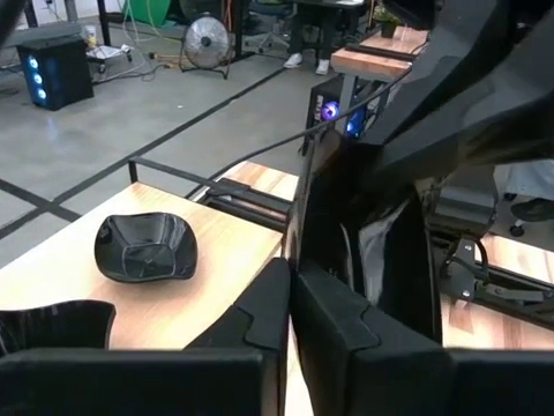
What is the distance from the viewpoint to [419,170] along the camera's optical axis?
139mm

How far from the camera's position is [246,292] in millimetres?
80

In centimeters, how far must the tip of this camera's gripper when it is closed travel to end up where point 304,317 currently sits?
2.1

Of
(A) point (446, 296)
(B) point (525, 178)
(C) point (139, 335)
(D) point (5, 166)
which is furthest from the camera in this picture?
(D) point (5, 166)

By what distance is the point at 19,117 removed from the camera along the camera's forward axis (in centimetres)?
281.1

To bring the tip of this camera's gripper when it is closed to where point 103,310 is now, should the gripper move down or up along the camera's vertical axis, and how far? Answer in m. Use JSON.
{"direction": "down", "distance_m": 0.049}

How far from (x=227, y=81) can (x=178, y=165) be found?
1.737 meters

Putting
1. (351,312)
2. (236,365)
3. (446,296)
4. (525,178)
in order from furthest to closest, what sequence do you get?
(525,178) → (446,296) → (351,312) → (236,365)

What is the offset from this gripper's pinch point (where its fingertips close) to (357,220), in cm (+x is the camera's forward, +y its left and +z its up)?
(4.2, -2.8, 1.5)

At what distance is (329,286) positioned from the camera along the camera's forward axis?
0.085 m

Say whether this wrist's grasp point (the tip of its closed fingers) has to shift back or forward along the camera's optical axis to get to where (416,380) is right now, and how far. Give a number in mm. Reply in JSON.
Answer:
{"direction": "back", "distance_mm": 68}

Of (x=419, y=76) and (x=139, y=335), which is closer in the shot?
(x=419, y=76)

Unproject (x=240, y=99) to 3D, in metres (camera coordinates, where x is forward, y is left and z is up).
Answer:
(3.414, 0.335, 0.986)

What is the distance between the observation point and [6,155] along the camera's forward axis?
2357 millimetres

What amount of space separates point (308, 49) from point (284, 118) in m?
1.339

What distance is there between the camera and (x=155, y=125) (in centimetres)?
287.0

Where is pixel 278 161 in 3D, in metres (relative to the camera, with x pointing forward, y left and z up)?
(2.506, -0.009, 0.312)

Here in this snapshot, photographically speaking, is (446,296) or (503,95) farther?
(446,296)

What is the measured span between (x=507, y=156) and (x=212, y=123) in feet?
9.681

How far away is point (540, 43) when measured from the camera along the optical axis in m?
0.118

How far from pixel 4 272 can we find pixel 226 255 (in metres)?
0.197

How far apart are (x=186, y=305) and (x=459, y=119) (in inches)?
9.69

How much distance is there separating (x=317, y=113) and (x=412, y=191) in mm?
2323

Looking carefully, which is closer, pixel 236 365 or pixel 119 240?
pixel 236 365

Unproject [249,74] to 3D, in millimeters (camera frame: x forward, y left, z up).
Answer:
(4011, 295, 1431)

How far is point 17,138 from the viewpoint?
2554 millimetres

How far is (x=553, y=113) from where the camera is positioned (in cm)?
12.0
